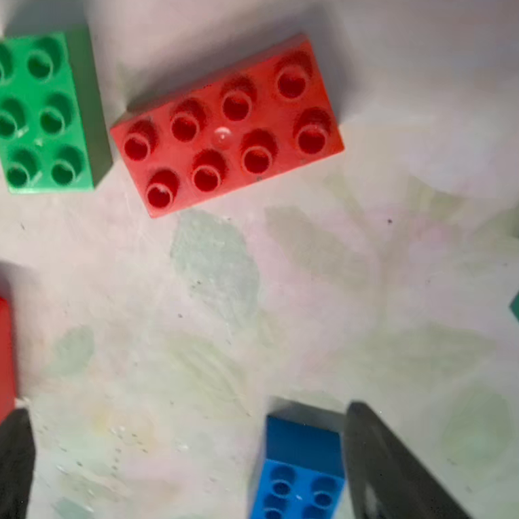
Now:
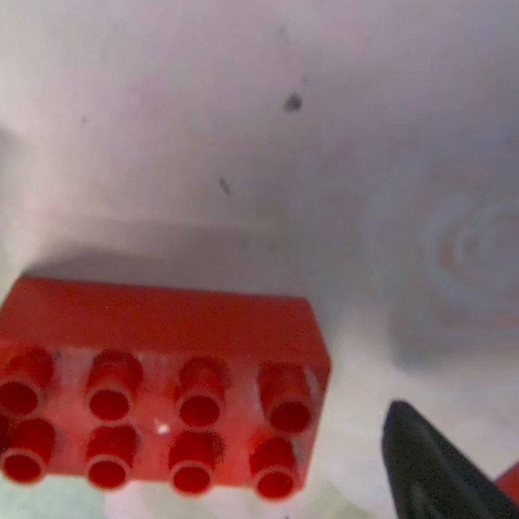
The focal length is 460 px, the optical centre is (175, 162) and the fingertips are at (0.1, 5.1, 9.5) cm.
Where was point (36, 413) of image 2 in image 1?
[151, 157]
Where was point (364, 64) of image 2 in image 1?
out of view
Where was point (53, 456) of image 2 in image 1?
[176, 187]
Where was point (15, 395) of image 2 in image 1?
[134, 148]
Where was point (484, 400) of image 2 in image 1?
[514, 53]
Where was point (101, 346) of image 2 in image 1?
[174, 100]
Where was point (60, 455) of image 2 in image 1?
[180, 186]
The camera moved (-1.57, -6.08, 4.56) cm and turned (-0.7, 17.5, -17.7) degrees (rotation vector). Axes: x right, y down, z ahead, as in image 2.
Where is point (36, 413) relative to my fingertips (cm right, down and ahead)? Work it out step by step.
Same point in image 1: (151, 157)
Lens distortion: small
Without the rotation = (151, 157) rotated by (0.7, -17.5, 17.7) degrees = (9, 121)
Shift in y = 121 - 413 = -292 px
Pixels from centre = 121 - 162 = -41 px
Depth = (focal length · move down - pixels from centre · move ahead) / shift = (460 · (-6.08) - (-41) · 4.56) / (-292) = (-2796.8 - (-186.96)) / (-292) = -2609.84 / (-292) = 8.9 cm
Right of the camera ≈ -2.7 cm
Down from the camera ≈ 4.5 cm
Offset = (right, down, depth) - fingertips = (-2.7, 4.5, 8.9) - (0.1, 5.1, 9.5) = (-2.8, -0.6, -0.6) cm
Would closing now pinch that exact spot? maybe
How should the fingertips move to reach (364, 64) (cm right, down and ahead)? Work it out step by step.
Same point in image 1: out of view, so can't triangulate
Depth ≈ 8.5 cm
Right of the camera = (x - centre x) · depth / focal length = (364 - 175) · 8.5 / 460 = 3.5 cm
Down from the camera = (y - centre y) · depth / focal length = (64 - 162) · 8.5 / 460 = -1.8 cm
Offset = (right, down, depth) - fingertips = (3.5, -1.8, 8.5) - (0.1, 5.1, 9.5) = (3.4, -6.9, -1.0) cm
Would closing now pinch that exact spot? no
